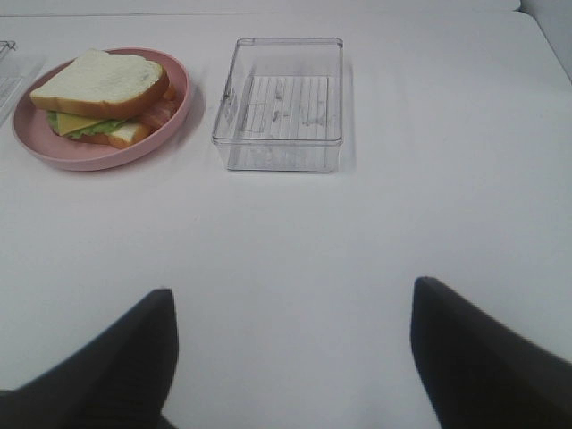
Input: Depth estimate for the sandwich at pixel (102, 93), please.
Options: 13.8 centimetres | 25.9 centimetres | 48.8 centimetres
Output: 48.8 centimetres
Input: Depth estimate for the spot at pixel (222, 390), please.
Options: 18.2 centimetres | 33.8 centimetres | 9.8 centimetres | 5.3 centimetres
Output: 33.8 centimetres
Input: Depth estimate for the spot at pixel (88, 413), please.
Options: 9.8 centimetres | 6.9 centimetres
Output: 6.9 centimetres
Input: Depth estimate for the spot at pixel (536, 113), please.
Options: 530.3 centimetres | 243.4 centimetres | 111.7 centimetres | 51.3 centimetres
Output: 51.3 centimetres
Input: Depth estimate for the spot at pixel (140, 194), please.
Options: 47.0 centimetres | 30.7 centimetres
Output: 47.0 centimetres
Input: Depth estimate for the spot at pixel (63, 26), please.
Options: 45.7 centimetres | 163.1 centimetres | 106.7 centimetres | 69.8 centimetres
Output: 69.8 centimetres
